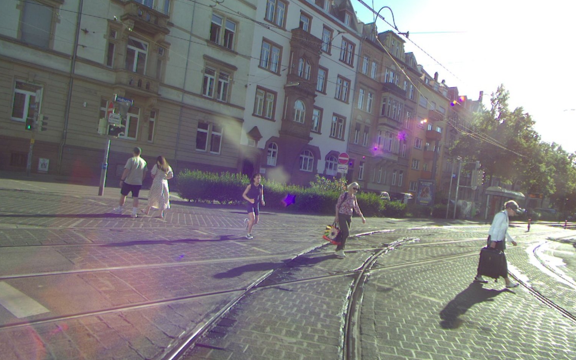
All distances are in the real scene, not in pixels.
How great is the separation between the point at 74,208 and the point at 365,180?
35024mm

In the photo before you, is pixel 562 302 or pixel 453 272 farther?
pixel 453 272

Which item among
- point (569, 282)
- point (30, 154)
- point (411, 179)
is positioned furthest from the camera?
point (411, 179)

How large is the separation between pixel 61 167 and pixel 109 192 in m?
5.66

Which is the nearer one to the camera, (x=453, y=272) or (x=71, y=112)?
(x=453, y=272)

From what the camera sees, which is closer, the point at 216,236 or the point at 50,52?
the point at 216,236

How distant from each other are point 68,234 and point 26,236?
2.43ft

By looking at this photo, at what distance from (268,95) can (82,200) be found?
21.1 m

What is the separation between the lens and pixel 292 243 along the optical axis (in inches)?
401

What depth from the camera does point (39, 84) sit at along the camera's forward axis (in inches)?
839

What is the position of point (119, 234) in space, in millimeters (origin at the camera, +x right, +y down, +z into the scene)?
(-3664, 1149, 8584)

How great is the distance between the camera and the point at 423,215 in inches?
974

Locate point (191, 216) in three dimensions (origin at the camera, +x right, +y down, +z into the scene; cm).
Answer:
(-315, 118, 1277)

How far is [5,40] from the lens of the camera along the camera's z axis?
20.0 meters

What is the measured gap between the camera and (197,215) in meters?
13.6

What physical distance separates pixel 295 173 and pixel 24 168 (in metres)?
20.1

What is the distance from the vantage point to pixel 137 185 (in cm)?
1005

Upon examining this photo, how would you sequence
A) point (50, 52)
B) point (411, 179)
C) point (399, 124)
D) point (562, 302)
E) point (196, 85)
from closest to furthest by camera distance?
point (562, 302) < point (50, 52) < point (196, 85) < point (399, 124) < point (411, 179)

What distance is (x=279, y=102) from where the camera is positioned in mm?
32859

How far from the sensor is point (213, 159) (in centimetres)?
2894

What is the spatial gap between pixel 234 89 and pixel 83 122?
429 inches

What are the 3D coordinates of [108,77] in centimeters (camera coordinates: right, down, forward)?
(-1052, -581, 2328)

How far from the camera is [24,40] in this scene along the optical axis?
2074 cm
